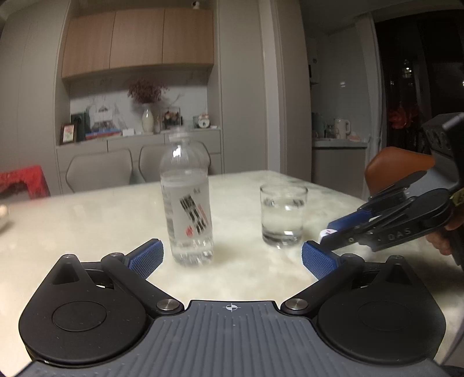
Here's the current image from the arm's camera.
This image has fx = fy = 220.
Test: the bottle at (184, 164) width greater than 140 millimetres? No
